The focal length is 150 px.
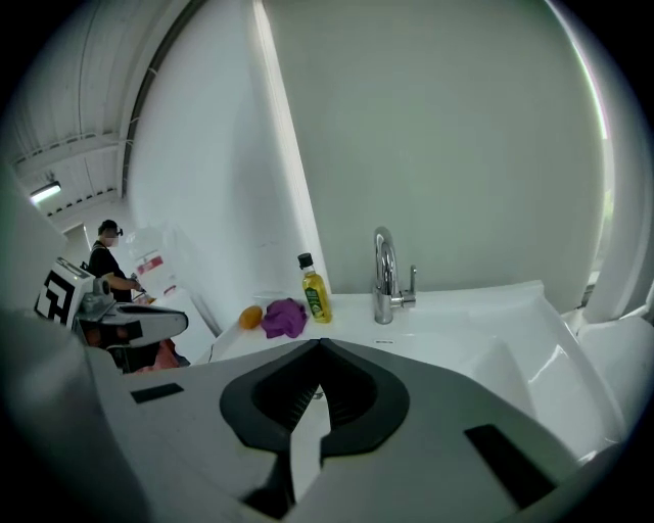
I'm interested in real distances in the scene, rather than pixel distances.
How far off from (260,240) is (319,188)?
26.7cm

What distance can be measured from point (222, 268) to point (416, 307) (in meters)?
0.807

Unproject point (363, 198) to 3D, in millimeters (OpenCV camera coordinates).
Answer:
(120, -204, 460)

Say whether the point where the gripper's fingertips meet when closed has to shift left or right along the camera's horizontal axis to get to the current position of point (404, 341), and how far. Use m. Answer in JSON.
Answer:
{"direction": "right", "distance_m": 0.190}

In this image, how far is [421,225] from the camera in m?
0.425

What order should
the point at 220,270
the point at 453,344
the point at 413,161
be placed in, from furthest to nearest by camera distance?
the point at 220,270, the point at 413,161, the point at 453,344

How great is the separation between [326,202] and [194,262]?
0.880m

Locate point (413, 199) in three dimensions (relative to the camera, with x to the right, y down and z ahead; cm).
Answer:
(26.2, -19.0, 40.5)

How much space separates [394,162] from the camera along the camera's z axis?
38.2cm

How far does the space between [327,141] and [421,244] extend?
449 mm

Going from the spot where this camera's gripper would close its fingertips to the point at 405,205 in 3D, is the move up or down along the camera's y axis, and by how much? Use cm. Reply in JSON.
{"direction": "up", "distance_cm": 22.7}

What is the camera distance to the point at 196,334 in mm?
881

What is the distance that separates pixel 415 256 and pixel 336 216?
29.9 centimetres

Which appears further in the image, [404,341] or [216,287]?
[216,287]

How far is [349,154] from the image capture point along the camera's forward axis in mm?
417

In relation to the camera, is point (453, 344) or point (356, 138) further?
point (356, 138)

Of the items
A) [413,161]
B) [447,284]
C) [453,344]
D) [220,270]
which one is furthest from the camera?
[220,270]

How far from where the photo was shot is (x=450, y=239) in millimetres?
404

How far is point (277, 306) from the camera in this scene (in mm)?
492

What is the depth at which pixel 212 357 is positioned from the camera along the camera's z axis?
1.177ft

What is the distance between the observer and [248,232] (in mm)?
498

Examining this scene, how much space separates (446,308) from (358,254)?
1.066 ft

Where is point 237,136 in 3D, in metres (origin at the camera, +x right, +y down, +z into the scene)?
(-0.276, -0.401, 0.366)

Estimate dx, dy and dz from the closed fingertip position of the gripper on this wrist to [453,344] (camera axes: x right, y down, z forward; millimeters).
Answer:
(288, 126, 152)

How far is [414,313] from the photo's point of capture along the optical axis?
14.40 inches

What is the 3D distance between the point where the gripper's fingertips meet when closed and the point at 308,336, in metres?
0.330
